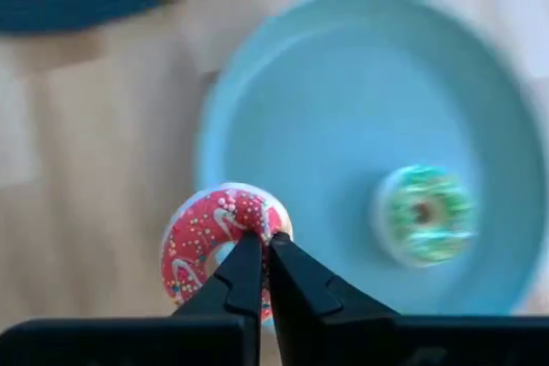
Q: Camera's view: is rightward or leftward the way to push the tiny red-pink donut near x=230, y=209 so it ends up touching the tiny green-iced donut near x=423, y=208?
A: Rightward
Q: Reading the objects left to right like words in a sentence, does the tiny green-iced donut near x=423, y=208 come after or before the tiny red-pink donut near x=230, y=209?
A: After
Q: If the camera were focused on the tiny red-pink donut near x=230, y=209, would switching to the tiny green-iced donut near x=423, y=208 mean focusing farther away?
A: Yes
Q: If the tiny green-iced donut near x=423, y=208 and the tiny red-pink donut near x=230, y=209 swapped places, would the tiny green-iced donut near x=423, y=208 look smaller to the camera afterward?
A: No
